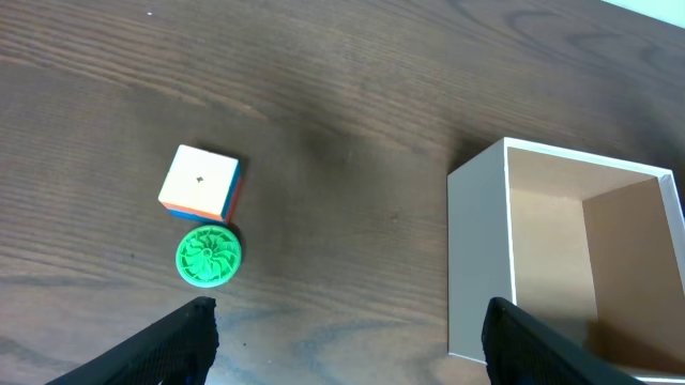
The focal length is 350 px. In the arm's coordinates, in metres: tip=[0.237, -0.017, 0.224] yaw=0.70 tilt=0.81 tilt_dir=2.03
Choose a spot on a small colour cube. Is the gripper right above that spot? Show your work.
Small colour cube: at (198, 194)
Where the gripper would land: (280, 312)
Offset right in the picture ~ -0.074 m
Offset up in the picture ~ 0.090 m
Picture right, in the arm's axes = (cos(yaw), sin(yaw)) = (cos(0.70), sin(0.70)) = (0.765, 0.644)
Picture up, in the arm's axes = (-sin(yaw), cos(yaw)) = (-0.644, 0.765)
Move = offset right * picture right + offset up * picture up = -0.074 * (0.765, 0.644) + 0.090 * (-0.644, 0.765) = (-0.115, 0.021) m
New position = tip + move = (0.237, -0.017) + (-0.115, 0.021) = (0.122, 0.004) m
Length of the move = sqrt((-0.115)**2 + 0.021**2) = 0.117 m
Lined up (within 0.02 m)? 0.117 >= 0.02, so no
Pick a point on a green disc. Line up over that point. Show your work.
Green disc: at (208, 251)
Where the gripper would land: (280, 312)
Offset right in the picture ~ -0.064 m
Offset up in the picture ~ 0.048 m
Picture right, in the arm's axes = (cos(yaw), sin(yaw)) = (cos(0.70), sin(0.70)) = (0.765, 0.644)
Picture up, in the arm's axes = (-sin(yaw), cos(yaw)) = (-0.644, 0.765)
Move = offset right * picture right + offset up * picture up = -0.064 * (0.765, 0.644) + 0.048 * (-0.644, 0.765) = (-0.080, -0.004) m
New position = tip + move = (0.237, -0.017) + (-0.080, -0.004) = (0.157, -0.021) m
Length of the move = sqrt((-0.080)**2 + (-0.004)**2) = 0.080 m
Lined up before moving (within 0.02 m)? 0.080 >= 0.02, so no
